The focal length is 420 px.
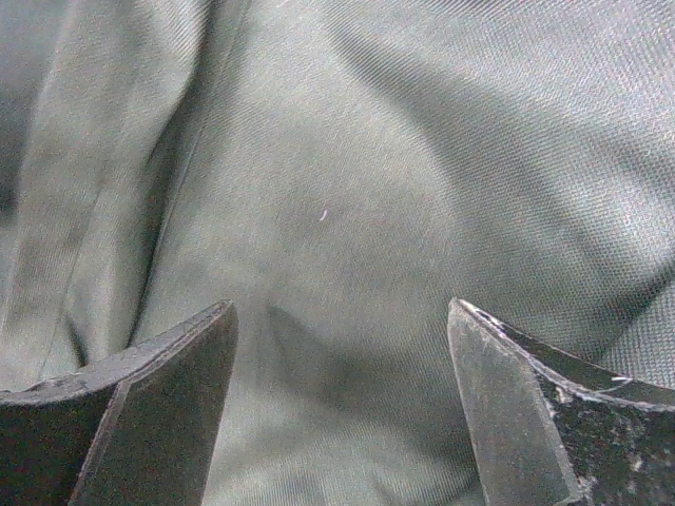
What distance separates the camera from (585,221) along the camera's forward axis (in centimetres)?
12.4

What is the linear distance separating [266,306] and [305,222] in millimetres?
39

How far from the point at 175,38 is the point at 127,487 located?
153 mm

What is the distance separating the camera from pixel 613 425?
55 mm

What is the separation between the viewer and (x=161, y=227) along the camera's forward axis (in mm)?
184

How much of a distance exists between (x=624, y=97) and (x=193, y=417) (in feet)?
0.48

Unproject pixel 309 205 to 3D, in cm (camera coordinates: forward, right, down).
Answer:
(16.6, -1.5, -2.2)

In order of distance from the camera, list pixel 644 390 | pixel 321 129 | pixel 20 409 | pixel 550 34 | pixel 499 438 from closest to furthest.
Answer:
pixel 20 409 < pixel 644 390 < pixel 499 438 < pixel 550 34 < pixel 321 129

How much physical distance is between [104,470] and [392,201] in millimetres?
119

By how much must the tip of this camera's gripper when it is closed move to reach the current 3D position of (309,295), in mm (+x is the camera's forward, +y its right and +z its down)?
(18, -13, -3)

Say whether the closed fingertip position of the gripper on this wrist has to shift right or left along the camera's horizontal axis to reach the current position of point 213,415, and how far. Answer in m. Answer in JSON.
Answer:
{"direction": "left", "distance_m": 0.037}

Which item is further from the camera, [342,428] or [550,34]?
[342,428]

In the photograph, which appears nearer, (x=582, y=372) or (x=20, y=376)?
(x=582, y=372)

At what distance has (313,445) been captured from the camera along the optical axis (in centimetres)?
16.8

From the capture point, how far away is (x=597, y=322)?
126 millimetres

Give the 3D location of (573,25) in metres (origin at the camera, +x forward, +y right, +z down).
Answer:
(0.123, 0.068, -0.070)

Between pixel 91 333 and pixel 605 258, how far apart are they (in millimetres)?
207

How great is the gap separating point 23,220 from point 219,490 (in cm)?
14.7

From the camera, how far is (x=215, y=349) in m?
0.12

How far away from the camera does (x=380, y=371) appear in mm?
156

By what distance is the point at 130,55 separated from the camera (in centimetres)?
16.5

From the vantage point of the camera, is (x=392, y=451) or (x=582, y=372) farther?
(x=392, y=451)

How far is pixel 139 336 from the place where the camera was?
0.619 feet

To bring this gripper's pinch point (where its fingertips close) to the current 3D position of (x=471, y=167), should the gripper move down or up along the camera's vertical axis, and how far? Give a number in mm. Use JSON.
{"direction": "up", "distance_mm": 49}

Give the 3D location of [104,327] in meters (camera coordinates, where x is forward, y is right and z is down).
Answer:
(0.186, -0.109, 0.031)

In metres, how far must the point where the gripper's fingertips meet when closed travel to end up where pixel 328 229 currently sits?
0.03

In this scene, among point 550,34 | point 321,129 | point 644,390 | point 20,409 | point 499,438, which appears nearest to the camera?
point 20,409
